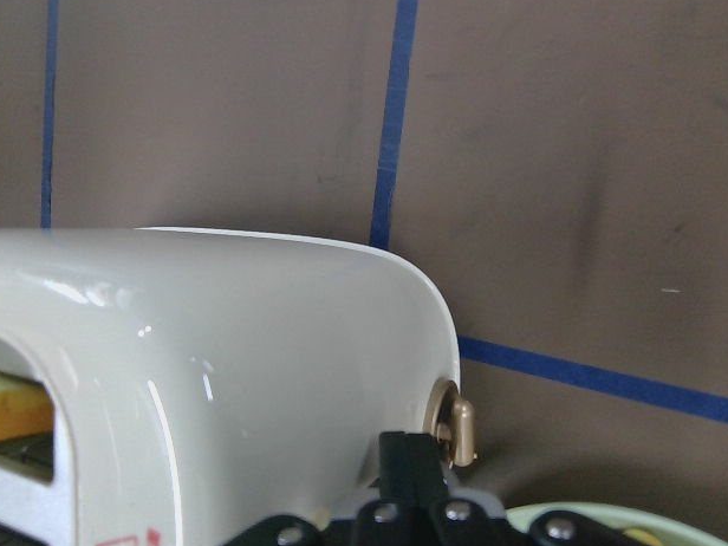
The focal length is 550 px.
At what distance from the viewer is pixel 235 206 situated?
30.1 centimetres

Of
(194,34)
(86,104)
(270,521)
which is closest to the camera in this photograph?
(270,521)

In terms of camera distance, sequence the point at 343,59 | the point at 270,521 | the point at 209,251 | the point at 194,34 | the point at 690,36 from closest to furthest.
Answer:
1. the point at 270,521
2. the point at 209,251
3. the point at 690,36
4. the point at 343,59
5. the point at 194,34

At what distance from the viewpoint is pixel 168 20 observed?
1.010 ft

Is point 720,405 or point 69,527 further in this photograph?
point 720,405

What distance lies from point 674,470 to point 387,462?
148 millimetres

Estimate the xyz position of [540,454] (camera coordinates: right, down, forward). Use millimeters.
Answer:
(78, 80, 243)

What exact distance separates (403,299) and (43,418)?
12.1 centimetres

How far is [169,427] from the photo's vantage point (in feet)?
0.378

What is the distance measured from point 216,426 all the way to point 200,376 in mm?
11

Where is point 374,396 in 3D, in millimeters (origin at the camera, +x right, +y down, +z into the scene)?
(3, 37, 167)

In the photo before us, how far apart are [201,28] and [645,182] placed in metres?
0.237

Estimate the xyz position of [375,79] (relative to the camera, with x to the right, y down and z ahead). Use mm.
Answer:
(5, -91, 258)

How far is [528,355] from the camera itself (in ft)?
0.791

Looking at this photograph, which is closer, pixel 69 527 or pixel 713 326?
pixel 69 527

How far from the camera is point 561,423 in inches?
9.36

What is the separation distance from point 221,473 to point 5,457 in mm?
72

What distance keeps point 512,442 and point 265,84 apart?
0.701 ft

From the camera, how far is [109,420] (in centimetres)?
11.9

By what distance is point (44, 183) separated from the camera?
36.8 centimetres

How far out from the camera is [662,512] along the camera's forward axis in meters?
0.224

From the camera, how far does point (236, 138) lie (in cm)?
29.6

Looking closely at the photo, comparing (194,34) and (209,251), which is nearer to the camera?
(209,251)
